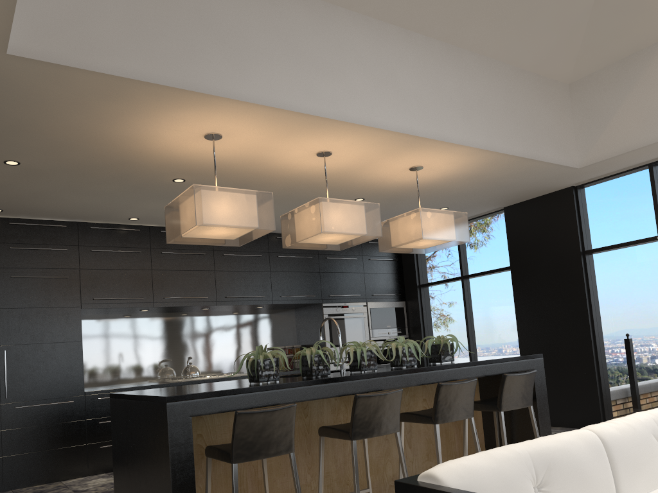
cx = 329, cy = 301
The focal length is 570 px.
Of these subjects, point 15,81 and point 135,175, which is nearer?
point 15,81

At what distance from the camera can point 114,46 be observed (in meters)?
2.95

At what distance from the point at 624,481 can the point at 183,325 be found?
17.7 feet

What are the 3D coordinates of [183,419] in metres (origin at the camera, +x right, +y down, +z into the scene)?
(-0.74, 0.61, 2.90)

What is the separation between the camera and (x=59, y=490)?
494 centimetres

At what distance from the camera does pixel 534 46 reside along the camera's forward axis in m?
4.73

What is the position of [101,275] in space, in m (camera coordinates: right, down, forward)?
(-2.31, -0.26, 5.75)

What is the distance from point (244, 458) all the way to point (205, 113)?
6.75ft

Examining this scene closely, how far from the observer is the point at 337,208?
400cm

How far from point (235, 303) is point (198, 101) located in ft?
11.4

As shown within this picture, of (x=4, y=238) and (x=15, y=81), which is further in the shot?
(x=4, y=238)

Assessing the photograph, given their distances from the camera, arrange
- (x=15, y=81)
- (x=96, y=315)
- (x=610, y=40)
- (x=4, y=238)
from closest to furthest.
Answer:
(x=15, y=81) → (x=610, y=40) → (x=4, y=238) → (x=96, y=315)

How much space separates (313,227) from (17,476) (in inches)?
142

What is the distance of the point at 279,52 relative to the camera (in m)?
3.53

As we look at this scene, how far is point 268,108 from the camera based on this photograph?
348cm

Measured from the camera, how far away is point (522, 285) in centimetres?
643

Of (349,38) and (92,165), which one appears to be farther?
(92,165)

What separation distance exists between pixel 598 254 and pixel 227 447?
4.42 m

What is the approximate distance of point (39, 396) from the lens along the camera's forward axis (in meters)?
5.31

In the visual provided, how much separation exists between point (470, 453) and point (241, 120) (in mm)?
3265

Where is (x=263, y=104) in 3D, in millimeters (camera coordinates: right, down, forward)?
(-393, -1186, 3422)

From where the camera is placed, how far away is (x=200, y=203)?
342cm

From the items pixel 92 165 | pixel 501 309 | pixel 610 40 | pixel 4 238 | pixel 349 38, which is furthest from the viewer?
pixel 501 309
